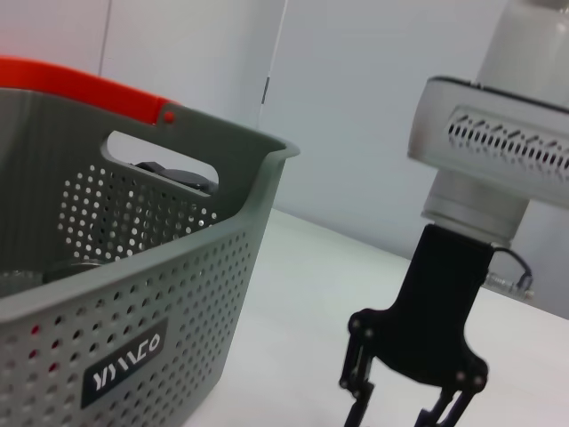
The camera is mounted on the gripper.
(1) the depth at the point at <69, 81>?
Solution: Roughly 45.1 centimetres
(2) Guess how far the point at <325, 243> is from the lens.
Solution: Roughly 82.6 centimetres
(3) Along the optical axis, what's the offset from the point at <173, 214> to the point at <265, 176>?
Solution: Roughly -12.2 centimetres
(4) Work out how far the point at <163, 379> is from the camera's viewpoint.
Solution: Roughly 29.6 centimetres
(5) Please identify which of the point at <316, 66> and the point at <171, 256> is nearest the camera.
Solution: The point at <171, 256>
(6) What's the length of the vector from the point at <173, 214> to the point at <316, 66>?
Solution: Roughly 50.5 centimetres
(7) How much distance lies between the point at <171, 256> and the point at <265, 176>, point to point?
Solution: Roughly 10.4 centimetres
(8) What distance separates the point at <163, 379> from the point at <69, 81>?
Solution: Roughly 27.6 centimetres
